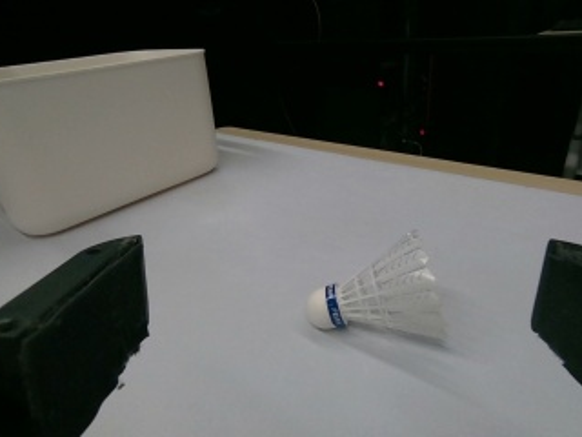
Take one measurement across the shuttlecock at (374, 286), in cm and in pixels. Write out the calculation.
Real span ~ 6.6 cm
Edges: (324, 286), (435, 286)
Apparent span = 435 - 324 = 111 px
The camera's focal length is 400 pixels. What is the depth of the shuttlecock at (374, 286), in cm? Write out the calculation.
Distance = focal length * real span / apparent span = 400 * 6.6 / 111 = 23.8 cm
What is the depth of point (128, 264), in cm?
8.1
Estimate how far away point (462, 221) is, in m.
0.355
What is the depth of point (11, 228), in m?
0.421
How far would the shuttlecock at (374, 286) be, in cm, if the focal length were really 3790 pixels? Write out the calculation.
Distance = focal length * real span / apparent span = 3790 * 6.6 / 111 = 225.4 cm
